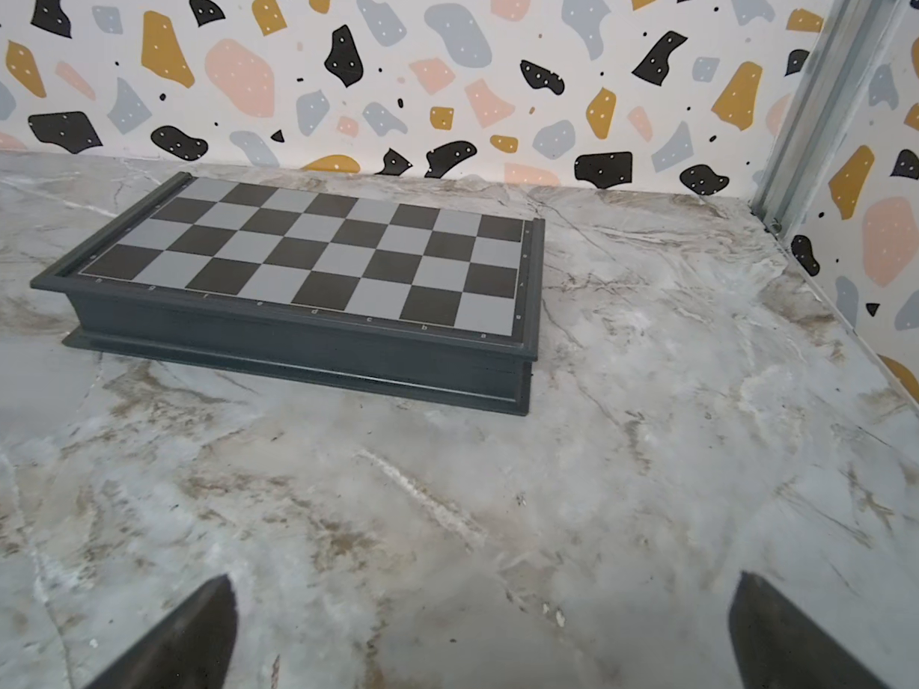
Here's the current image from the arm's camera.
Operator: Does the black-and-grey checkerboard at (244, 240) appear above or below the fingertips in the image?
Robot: above
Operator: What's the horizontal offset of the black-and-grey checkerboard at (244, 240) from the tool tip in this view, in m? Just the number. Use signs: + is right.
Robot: -0.139
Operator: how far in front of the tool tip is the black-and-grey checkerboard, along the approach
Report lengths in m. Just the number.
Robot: 0.209
